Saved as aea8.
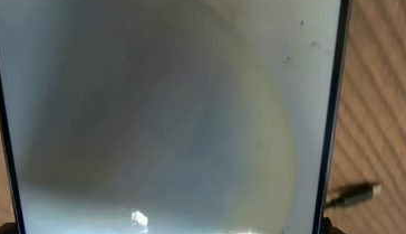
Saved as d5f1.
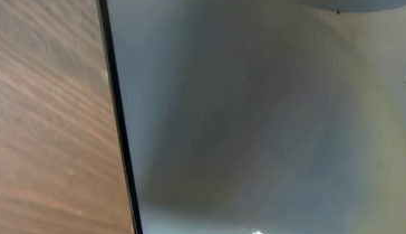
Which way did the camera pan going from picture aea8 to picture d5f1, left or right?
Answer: left
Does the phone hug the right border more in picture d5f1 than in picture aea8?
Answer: yes
